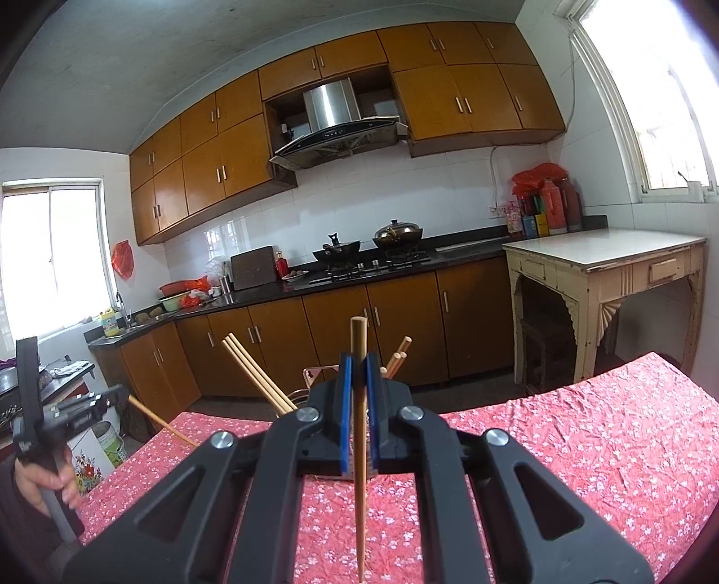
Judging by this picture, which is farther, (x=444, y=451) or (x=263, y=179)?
(x=263, y=179)

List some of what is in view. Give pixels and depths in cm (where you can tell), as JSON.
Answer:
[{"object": "cream side table", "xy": [602, 261]}, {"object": "upright chopstick", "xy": [360, 449], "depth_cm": 11.2}]

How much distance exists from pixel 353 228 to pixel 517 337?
4.290 feet

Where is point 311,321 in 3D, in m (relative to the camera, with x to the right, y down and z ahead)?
(-0.271, 0.163, 1.553)

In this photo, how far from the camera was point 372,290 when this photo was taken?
4.774 ft

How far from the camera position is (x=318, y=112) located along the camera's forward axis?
1.511 m

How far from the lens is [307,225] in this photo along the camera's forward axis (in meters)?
2.008

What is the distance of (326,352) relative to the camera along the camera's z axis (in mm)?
1587

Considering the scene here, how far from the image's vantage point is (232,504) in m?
0.051

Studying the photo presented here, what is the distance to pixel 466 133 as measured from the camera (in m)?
1.359

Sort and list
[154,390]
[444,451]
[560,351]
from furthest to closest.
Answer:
[154,390] > [560,351] > [444,451]

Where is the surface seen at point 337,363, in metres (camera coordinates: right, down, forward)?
(-0.127, 0.415, 1.594)

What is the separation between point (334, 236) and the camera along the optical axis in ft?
5.436

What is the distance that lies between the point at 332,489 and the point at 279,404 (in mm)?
152

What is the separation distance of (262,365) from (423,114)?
1864 millimetres

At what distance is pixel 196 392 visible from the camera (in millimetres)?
1834

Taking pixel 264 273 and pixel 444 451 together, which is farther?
pixel 264 273

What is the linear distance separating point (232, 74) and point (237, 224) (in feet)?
4.247
